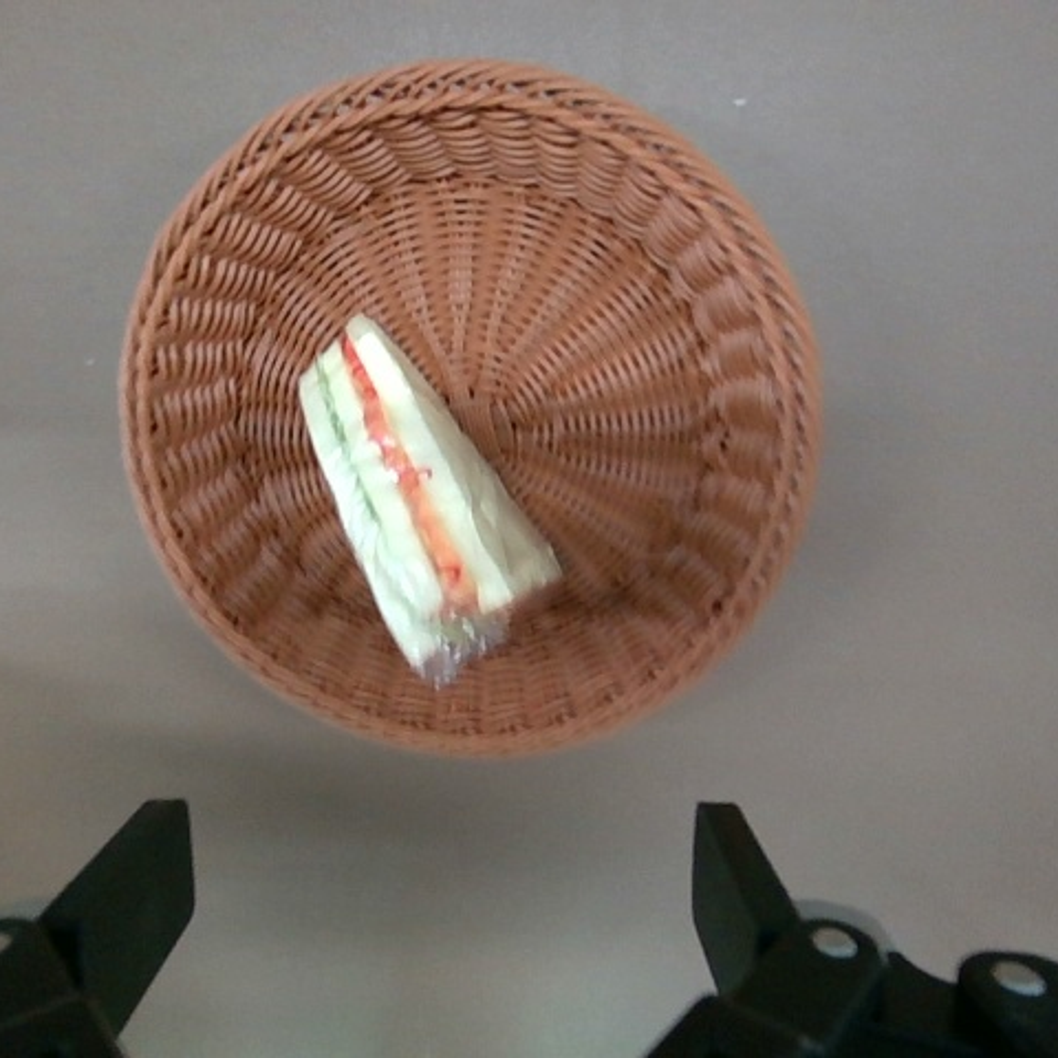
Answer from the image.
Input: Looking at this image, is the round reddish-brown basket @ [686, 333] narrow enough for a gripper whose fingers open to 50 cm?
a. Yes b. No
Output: a.
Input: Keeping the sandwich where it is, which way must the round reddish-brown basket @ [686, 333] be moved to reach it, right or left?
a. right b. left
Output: b.
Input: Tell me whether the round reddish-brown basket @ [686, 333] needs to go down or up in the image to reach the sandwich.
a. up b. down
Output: b.
